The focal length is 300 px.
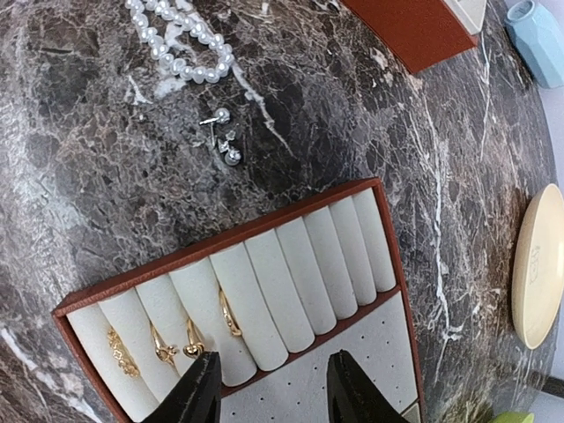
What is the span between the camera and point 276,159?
0.146 m

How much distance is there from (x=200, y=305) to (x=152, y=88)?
9.7 centimetres

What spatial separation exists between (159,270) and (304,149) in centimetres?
9.2

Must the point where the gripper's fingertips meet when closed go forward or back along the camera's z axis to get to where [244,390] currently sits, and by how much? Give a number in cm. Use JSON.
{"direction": "forward", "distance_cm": 2.1}

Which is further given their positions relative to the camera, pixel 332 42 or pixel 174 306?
pixel 332 42

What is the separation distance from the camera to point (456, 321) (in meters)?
0.207

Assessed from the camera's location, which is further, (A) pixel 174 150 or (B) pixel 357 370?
(A) pixel 174 150

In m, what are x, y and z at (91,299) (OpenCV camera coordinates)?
(-0.067, 0.032, 0.093)

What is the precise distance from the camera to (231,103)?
0.450 ft

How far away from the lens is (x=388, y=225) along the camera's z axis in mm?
144

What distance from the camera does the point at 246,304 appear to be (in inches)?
4.53

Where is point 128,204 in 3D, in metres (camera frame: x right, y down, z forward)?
(-0.063, -0.003, 0.120)

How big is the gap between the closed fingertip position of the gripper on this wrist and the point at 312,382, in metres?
0.048

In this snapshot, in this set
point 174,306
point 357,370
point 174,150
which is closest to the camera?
point 357,370

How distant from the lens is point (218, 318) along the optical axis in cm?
11.0

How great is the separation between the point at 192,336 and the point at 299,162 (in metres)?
0.096

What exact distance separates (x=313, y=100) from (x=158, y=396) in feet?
0.528

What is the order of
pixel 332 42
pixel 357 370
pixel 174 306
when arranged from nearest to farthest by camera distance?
pixel 357 370
pixel 174 306
pixel 332 42

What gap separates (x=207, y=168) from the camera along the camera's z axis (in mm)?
133

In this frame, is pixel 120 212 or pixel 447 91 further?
pixel 447 91

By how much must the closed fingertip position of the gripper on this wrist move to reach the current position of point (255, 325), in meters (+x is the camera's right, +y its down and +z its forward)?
(-0.008, -0.006, 0.022)

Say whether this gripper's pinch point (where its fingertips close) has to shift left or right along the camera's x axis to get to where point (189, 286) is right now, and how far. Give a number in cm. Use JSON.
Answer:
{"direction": "left", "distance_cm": 3.1}

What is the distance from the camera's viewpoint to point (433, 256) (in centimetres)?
19.1

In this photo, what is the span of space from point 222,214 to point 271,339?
5.9 centimetres

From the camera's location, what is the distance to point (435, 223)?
192 millimetres

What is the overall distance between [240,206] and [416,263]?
0.411 feet

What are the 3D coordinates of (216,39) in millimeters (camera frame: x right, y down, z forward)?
(-28, -83, 128)
